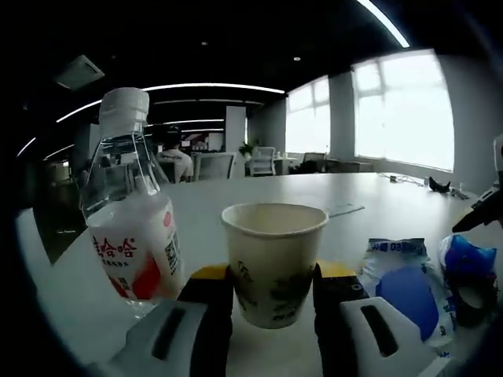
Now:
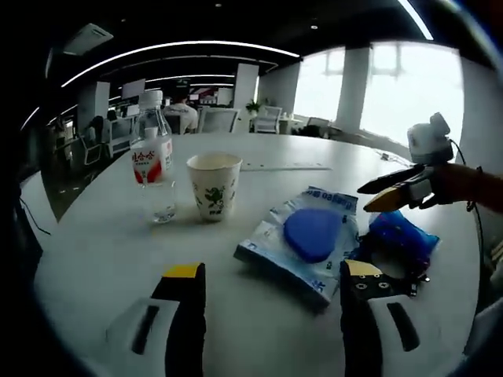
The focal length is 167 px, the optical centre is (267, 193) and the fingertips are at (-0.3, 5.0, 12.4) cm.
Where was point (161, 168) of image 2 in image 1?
[160, 271]
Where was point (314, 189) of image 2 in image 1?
[379, 242]
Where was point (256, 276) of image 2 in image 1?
out of view
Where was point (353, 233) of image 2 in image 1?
[439, 282]
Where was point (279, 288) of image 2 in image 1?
out of view
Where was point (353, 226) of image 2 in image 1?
[435, 274]
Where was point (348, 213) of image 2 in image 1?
[423, 259]
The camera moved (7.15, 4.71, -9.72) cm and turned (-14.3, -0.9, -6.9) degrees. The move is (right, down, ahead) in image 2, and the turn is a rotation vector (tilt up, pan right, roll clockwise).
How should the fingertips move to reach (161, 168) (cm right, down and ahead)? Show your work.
Match in image 1: (160, 271)
Lens distortion: too large to triangulate
Depth ≈ 16.9 cm
Right of the camera ≈ -12.8 cm
Down from the camera ≈ -3.1 cm
From the fingertips = (right, down, depth) - fingertips = (-12.8, -3.1, 16.9) - (-0.3, 5.0, 12.4) = (-12.5, -8.1, 4.5) cm
Is that point where the fingertips would close? no
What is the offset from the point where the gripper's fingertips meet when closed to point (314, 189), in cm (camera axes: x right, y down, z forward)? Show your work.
Match in image 1: (379, 242)
Lens distortion: too large to triangulate
Depth ≈ 30.4 cm
Right of the camera ≈ 8.8 cm
Down from the camera ≈ -0.8 cm
From the fingertips = (right, down, depth) - fingertips = (8.8, -0.8, 30.4) - (-0.3, 5.0, 12.4) = (9.1, -5.8, 18.0) cm
Is that point where the fingertips would close? no
